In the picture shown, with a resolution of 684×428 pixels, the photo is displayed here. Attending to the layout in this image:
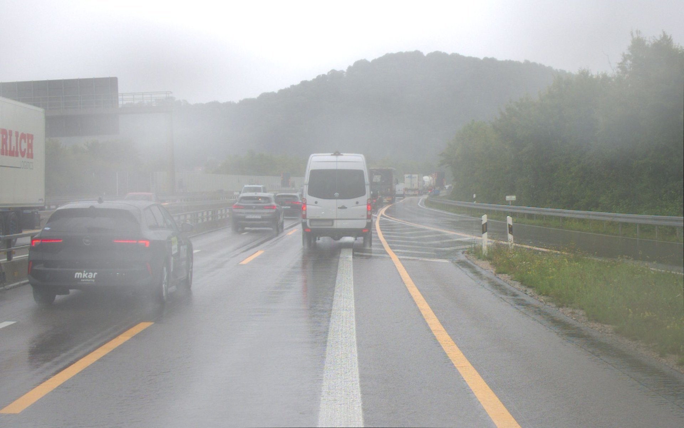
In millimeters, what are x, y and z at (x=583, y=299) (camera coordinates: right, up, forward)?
(3481, -1265, 17425)

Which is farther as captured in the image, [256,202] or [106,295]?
[256,202]

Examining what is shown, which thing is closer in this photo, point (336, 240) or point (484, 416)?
point (484, 416)

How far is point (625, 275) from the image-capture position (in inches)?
830

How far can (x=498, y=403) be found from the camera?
354 inches

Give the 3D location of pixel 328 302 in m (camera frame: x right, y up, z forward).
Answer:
(-0.30, -2.52, 33.24)

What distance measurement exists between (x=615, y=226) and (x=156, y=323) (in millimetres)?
36107

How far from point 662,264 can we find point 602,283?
214 inches

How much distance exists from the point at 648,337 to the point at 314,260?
804 inches

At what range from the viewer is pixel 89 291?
1529 centimetres

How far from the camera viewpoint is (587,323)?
14.8 m

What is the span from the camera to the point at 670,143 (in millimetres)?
52074

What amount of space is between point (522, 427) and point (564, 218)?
49187 mm

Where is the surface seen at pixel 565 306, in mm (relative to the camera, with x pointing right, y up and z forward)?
(3182, -1358, 17231)

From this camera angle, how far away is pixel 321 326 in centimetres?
3318

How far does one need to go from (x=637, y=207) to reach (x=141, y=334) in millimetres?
43155

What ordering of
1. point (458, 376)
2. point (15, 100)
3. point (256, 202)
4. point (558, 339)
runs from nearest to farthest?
1. point (458, 376)
2. point (558, 339)
3. point (15, 100)
4. point (256, 202)

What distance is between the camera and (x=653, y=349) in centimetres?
1259

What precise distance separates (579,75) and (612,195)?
10724 millimetres

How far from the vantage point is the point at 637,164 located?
57.3 m

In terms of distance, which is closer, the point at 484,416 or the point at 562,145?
the point at 484,416

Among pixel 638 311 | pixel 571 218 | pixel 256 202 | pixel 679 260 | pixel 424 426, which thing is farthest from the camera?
pixel 571 218

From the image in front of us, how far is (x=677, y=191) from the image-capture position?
51815 mm
